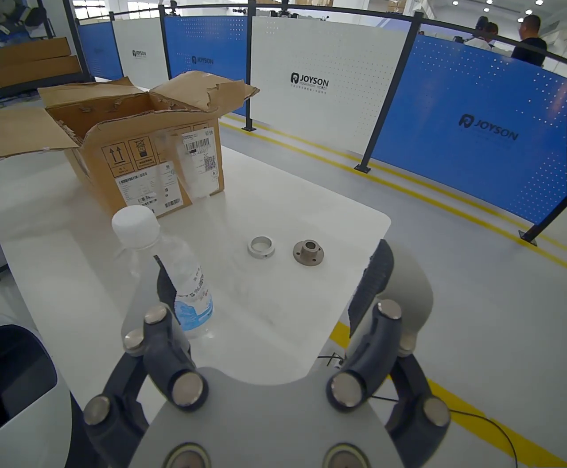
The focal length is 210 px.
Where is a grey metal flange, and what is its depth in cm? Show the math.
Location: (308, 253)
Edges: (293, 253), (323, 253)
Size in the image = 323 - 293 = 30 px
Physical size ≈ 5.4 cm
Distance from the camera = focal length × physical size / size in the image = 210 × 5.4 / 30 = 37.8 cm
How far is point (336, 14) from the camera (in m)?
1.47
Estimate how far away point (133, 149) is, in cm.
31.7
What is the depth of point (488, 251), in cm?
133.1
